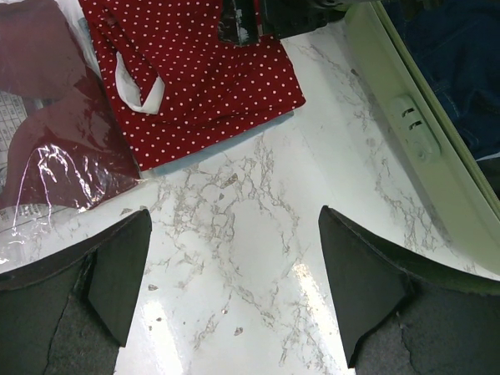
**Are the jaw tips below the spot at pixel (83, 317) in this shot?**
No

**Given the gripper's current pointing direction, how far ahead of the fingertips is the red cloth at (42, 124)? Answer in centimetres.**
Around 19.8 cm

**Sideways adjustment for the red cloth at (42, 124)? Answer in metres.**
Left 0.220 m

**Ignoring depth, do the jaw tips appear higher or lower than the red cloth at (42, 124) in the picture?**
Lower

